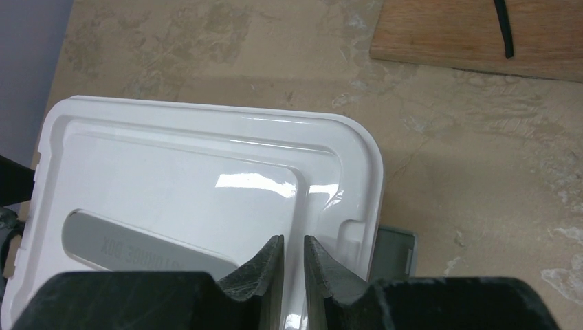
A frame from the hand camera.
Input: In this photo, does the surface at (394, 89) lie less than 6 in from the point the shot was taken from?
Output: No
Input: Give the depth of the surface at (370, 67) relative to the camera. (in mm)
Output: 312 mm
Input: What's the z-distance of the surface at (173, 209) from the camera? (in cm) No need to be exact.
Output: 19 cm
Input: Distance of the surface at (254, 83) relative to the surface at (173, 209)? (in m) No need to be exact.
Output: 0.22 m
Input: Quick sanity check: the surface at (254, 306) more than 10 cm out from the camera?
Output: No
